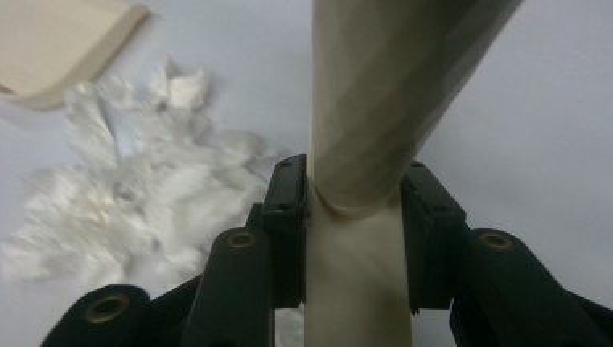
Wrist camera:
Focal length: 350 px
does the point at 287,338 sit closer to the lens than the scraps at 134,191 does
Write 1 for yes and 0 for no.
1
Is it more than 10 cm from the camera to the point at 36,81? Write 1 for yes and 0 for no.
1
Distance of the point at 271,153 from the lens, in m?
Maybe 0.203 m.
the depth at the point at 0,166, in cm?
21.4 cm from the camera.
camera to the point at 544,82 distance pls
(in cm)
Close to 20.7 cm.
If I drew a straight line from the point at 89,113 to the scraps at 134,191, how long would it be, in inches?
Somewhere around 2.6 in.
